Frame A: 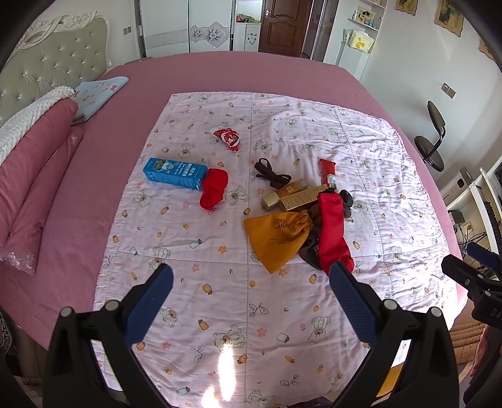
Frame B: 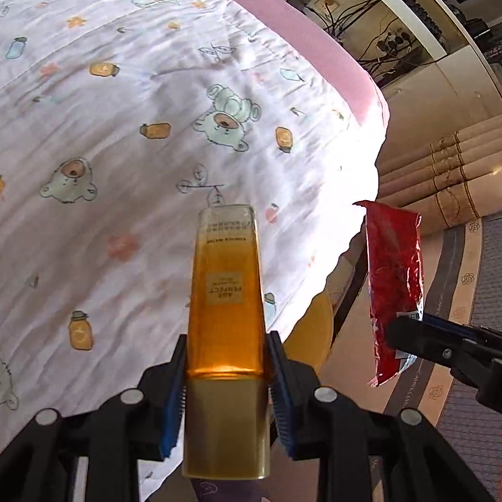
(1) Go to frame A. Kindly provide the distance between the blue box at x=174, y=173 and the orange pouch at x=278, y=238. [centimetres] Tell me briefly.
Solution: Going straight from the blue box at x=174, y=173 to the orange pouch at x=278, y=238 covers 28.5 cm.
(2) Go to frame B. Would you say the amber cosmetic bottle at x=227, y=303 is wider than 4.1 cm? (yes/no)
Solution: no
